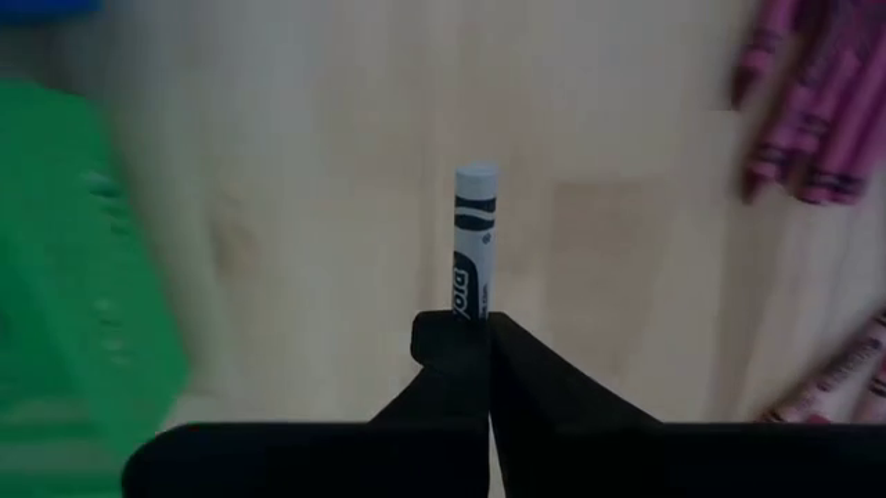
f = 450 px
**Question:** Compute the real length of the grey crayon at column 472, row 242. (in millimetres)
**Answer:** 32 millimetres

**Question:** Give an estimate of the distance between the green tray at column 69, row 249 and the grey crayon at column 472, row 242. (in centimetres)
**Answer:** 13.8 centimetres

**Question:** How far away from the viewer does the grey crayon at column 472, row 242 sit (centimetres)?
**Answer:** 9.1 centimetres

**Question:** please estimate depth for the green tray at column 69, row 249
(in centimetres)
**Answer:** 14.5 centimetres

